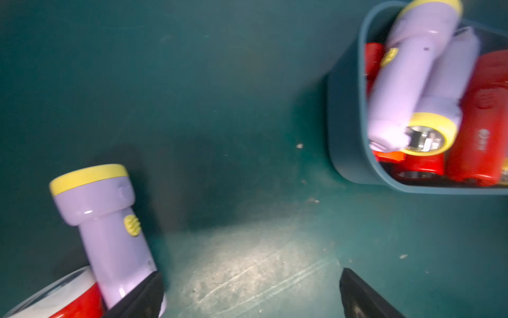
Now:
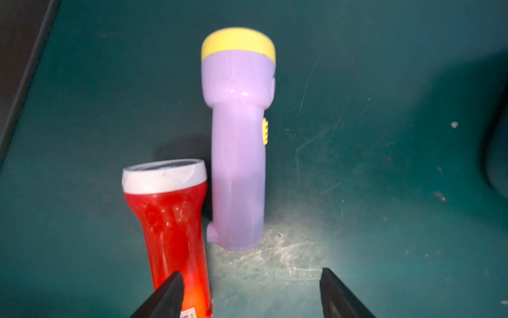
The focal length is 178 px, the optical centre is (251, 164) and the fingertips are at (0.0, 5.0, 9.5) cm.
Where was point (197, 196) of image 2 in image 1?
[85, 303]
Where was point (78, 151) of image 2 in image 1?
out of view
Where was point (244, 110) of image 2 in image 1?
[105, 220]
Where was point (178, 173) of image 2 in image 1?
[51, 299]
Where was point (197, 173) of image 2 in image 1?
[76, 287]
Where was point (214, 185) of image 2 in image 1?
[98, 288]
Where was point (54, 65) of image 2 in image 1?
out of view
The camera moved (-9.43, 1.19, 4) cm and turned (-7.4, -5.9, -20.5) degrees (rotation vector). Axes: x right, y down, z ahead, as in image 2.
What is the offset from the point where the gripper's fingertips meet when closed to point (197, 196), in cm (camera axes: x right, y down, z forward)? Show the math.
In image 1: (85, 303)
Lens distortion: small
With the camera's turn undone = (85, 303) rotated by (7.4, 5.9, 20.5) degrees = (97, 208)
Disparity in x = 97 - 197 = -100 px
Pixels from centre = 97 - 251 = -154 px
Depth = (focal length × move right - pixels from centre × move ahead) / disparity = (178 × (-9.43) - (-154) × 4) / (-100) = (-1678.54 - (-616)) / (-100) = -1062.54 / (-100) = 10.6 cm
Right of the camera ≈ -3.2 cm
Down from the camera ≈ 1.7 cm
From the fingertips = (right, down, depth) - fingertips = (-3.2, 1.7, 10.6) - (0.0, 5.0, 9.5) = (-3.2, -3.3, 1.1) cm
Between the fingers? no
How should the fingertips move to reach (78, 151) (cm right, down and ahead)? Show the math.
In image 1: out of view, so can't triangulate
Depth ≈ 12.9 cm
Right of the camera = (x - centre x) × depth / focal length = (78 - 251) × 12.9 / 178 = -12.5 cm
Down from the camera = (y - centre y) × depth / focal length = (151 - 164) × 12.9 / 178 = -0.9 cm
From the fingertips = (right, down, depth) - fingertips = (-12.5, -0.9, 12.9) - (0.0, 5.0, 9.5) = (-12.5, -5.9, 3.4) cm
Between the fingers? no
